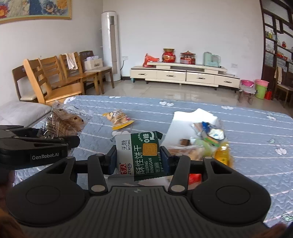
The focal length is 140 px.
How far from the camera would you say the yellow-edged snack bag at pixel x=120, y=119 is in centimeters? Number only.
46
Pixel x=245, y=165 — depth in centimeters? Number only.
26
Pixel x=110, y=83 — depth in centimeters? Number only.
291
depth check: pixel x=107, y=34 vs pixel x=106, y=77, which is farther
pixel x=106, y=77
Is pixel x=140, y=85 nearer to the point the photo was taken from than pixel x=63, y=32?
No
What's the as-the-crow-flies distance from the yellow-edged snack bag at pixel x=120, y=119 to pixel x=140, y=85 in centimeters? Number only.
236
